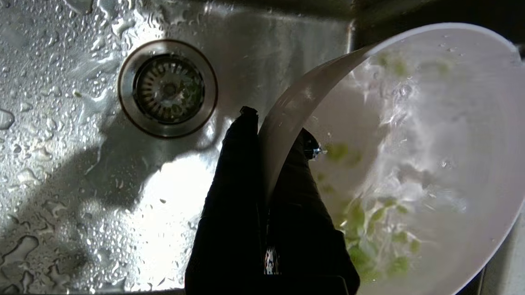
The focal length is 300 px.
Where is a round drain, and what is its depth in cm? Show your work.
Position in the image: (167, 77)
Opposite edges: (119, 94), (216, 83)
Size in the image = sqrt((216 - 119)^2 + (94 - 83)^2) = 98 px
Real size: about 11.4 cm
Depth = focal length * real size / size in the image = 300 * 11.4 / 98 = 34.9 cm
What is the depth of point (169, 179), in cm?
38.1
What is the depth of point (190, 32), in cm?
35.3
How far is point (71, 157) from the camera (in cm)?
34.9
